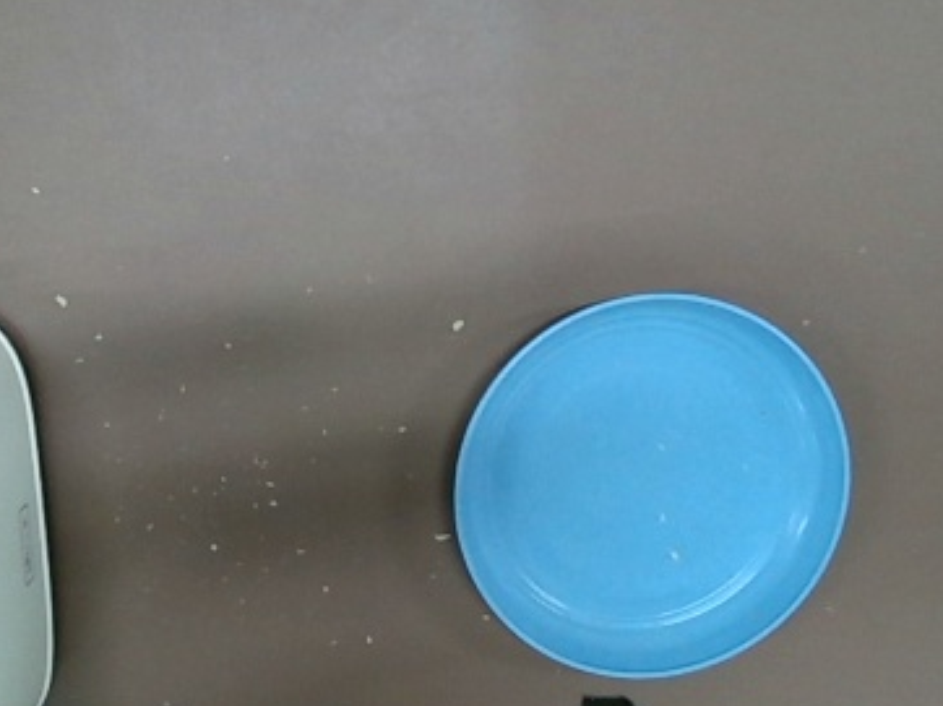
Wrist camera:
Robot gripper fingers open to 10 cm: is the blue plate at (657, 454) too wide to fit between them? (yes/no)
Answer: yes
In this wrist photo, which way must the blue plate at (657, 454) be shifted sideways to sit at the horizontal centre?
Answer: left
